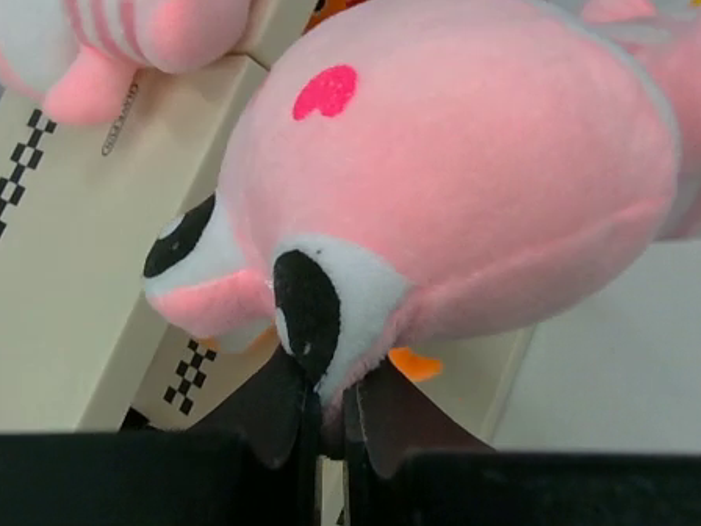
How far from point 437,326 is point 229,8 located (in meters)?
0.20

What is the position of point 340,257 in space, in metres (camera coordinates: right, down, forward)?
(-0.002, -0.001, 0.105)

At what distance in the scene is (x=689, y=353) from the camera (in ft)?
1.73

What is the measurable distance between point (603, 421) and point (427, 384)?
164 millimetres

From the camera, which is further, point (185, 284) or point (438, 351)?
point (438, 351)

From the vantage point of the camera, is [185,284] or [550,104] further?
[185,284]

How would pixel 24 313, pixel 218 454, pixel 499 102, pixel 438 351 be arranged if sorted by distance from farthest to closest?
pixel 438 351 → pixel 24 313 → pixel 499 102 → pixel 218 454

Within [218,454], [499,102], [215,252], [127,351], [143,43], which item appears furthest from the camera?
[127,351]

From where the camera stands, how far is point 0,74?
295 mm

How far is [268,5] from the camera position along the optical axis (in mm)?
276

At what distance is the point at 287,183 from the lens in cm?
11.7

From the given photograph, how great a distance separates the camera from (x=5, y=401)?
0.29 metres

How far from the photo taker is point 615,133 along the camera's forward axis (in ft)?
0.35

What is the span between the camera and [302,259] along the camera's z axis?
10.8cm

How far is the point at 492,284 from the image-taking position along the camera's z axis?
0.11 meters

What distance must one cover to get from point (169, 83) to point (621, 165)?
0.25 metres

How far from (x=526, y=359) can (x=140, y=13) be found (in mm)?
482

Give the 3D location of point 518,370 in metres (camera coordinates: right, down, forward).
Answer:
(0.162, 0.103, 0.597)

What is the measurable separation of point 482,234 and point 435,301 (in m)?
0.01

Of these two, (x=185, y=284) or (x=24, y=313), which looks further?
(x=24, y=313)

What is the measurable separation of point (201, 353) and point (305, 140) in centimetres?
43.5

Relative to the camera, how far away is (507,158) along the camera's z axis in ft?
0.34

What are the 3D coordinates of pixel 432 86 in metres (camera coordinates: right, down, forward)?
(0.014, -0.031, 0.107)
